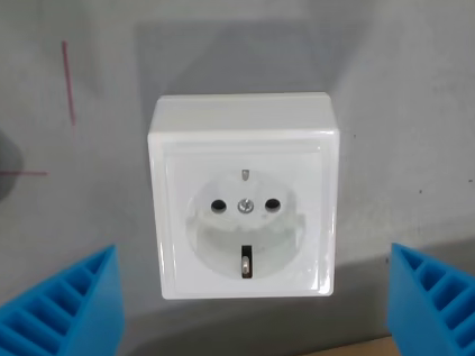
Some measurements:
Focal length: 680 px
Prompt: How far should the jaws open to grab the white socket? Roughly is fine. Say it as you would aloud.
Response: fifty-nine millimetres

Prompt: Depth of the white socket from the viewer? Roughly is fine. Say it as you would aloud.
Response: two hundred fifteen millimetres

